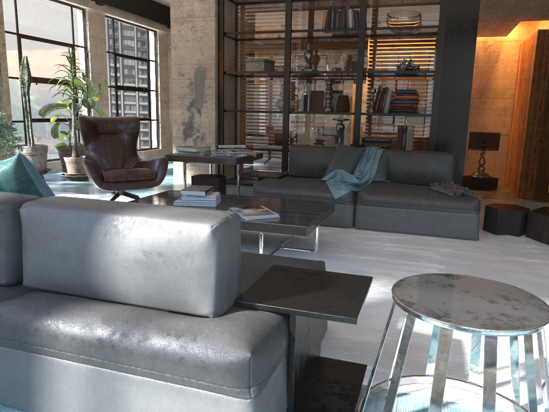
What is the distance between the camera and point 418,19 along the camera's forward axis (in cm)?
589

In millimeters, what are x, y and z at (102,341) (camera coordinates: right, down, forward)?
(-526, 416, 1456)

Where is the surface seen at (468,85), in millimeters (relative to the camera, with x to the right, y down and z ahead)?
(2272, -1407, 5559)

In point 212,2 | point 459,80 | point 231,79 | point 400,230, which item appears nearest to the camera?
point 400,230

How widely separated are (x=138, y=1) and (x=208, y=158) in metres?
5.88

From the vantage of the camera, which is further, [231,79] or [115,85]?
[115,85]

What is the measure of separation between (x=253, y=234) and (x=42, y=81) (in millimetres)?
5300

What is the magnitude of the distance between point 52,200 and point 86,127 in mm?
3561

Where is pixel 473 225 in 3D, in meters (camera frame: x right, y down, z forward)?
(1.65, 0.16, 3.94)

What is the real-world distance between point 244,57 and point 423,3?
101 inches

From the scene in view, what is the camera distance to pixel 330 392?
1747 millimetres

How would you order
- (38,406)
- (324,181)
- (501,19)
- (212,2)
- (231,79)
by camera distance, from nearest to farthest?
(38,406), (324,181), (212,2), (231,79), (501,19)

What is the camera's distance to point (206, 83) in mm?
6487

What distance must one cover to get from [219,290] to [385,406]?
0.61 metres

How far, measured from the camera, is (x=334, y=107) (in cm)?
661

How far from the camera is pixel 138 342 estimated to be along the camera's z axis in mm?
1422

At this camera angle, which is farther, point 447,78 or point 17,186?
point 447,78

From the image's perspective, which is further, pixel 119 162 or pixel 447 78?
pixel 447 78

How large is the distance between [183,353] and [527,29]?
11.2 meters

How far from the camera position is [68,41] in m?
7.86

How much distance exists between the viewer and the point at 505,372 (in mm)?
1928

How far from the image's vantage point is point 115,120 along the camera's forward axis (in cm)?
523

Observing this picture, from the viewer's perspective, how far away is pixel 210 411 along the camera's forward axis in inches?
53.9
